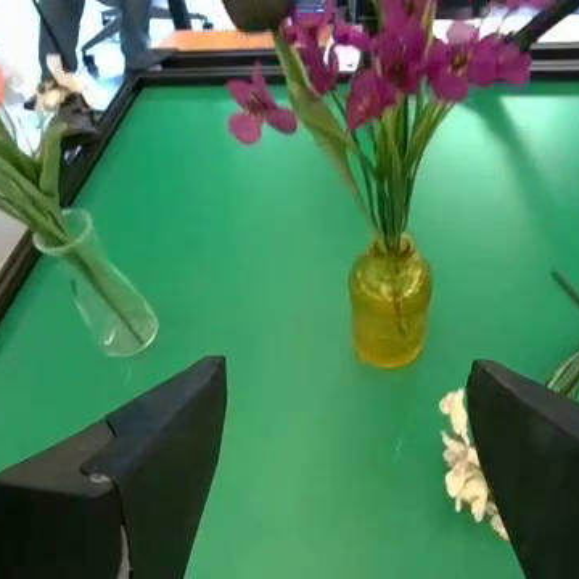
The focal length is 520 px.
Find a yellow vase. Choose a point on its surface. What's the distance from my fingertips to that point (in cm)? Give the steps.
Where the fingertips would meet: at (340, 385), depth ~ 11.0 cm
Yellow vase: at (390, 279), depth ~ 37.2 cm
Ahead = object depth - fingertip depth = 37.2 - 11.0 = 26.2 cm
Right of the fingertips ~ 5.9 cm
Down from the fingertips ~ -3.0 cm
Total distance = sqrt(ahead**2 + right**2 + down**2) = sqrt(26.2**2 + 5.9**2 + (-3.0)**2) = 27.0 cm
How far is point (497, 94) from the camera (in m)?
0.676
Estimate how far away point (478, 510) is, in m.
0.355
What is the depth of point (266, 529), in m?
0.383
